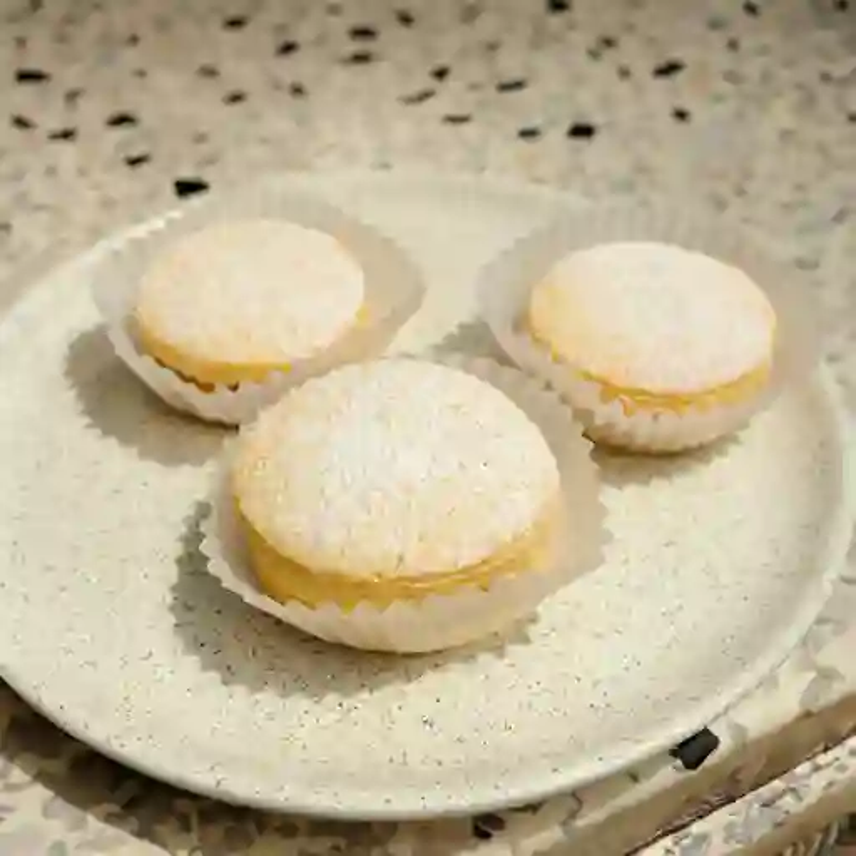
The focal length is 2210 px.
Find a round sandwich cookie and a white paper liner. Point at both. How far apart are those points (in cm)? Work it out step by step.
Round sandwich cookie: pixel (405, 505), depth ≈ 40.3 cm
White paper liner: pixel (465, 601), depth ≈ 40.0 cm
Gap in the image plane ≈ 2.0 cm
Depth gap = 40.3 - 40.0 = 0.3 cm
Total distance = √(gap in the image plane² + depth gap²) = √(2.0² + 0.3²) = 2.0 cm
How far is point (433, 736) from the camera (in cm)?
39.6
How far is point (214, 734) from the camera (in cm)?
39.5
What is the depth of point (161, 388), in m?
0.456
